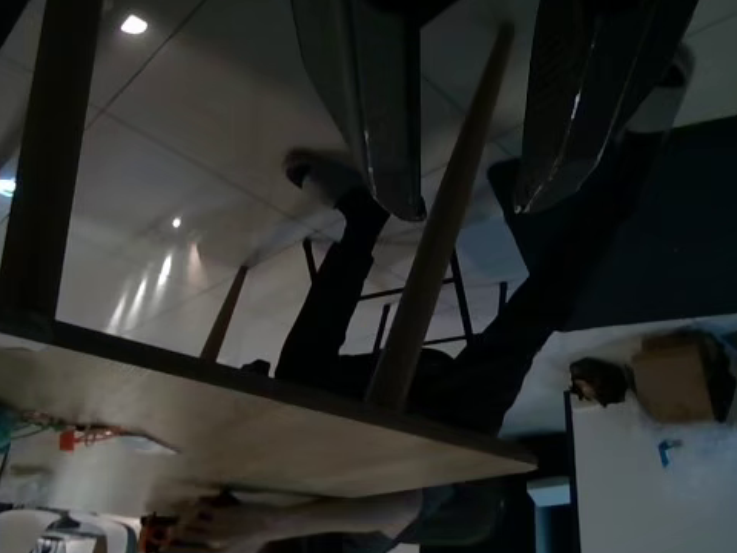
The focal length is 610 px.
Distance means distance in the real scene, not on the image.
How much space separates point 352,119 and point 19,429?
619 millimetres

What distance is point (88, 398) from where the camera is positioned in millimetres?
493

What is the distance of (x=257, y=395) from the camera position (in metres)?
0.479

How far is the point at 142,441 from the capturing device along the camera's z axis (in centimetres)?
61.8

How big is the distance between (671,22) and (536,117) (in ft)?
0.081

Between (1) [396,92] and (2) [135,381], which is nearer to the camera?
(1) [396,92]

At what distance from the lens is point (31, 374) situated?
1.482 feet

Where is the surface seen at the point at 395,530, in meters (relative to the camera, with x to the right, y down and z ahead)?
(0.045, 0.423, 1.022)

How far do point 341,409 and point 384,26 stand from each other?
1.617 ft

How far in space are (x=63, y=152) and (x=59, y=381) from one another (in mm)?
201

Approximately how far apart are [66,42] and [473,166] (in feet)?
1.662

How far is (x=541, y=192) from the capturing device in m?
0.111

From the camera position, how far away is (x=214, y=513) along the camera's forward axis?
927mm

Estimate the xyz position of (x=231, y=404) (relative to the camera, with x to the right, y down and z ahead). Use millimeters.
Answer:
(-109, 102, 501)

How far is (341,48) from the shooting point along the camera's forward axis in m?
0.068

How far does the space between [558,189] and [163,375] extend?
0.383 meters

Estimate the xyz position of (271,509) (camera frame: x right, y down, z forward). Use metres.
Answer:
(-0.146, 0.351, 0.941)

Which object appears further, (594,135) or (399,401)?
(399,401)

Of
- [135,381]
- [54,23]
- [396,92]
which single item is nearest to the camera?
[396,92]

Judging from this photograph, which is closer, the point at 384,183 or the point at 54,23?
the point at 384,183

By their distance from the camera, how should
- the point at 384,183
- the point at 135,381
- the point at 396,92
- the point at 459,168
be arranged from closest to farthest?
the point at 396,92 < the point at 384,183 < the point at 135,381 < the point at 459,168

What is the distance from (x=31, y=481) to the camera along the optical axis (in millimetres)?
948

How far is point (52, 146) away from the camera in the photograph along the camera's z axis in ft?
1.772
